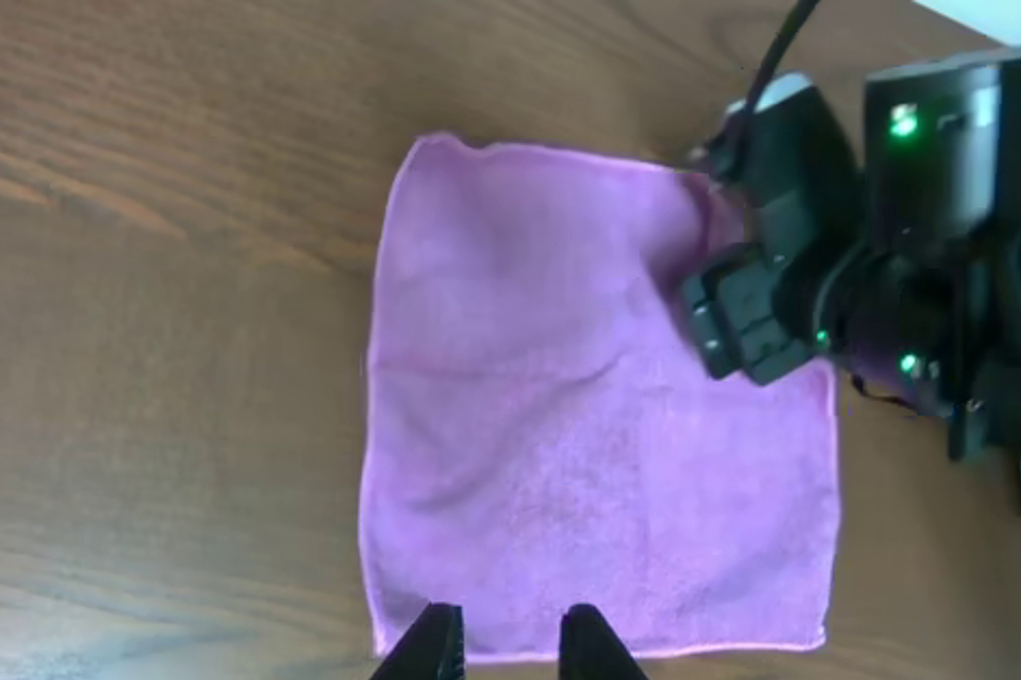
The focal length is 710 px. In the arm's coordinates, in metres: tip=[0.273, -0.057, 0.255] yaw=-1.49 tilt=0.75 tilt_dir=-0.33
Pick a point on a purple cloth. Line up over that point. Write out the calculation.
Purple cloth: pixel (614, 484)
Going straight down, the gripper lands at: (308, 571)
Gap right in the image ≈ 0.167 m
Gap up in the image ≈ 0.050 m
Image right, in the arm's axes = (cos(yaw), sin(yaw)) = (cos(-1.49), sin(-1.49)) = (0.081, -0.997)
Image up, in the arm's axes = (-sin(yaw), cos(yaw)) = (0.997, 0.081)
Move = gap right × image right + gap up × image up = 0.167 × (0.081, -0.997) + 0.050 × (0.997, 0.081) = (0.063, -0.162) m
New position = tip + move = (0.273, -0.057) + (0.063, -0.162) = (0.336, -0.219) m
Length of the move = √(0.063² + (-0.162)²) = 0.174 m
Lined up to begin with (within 0.02 m)? 0.174 ≥ 0.02, so no
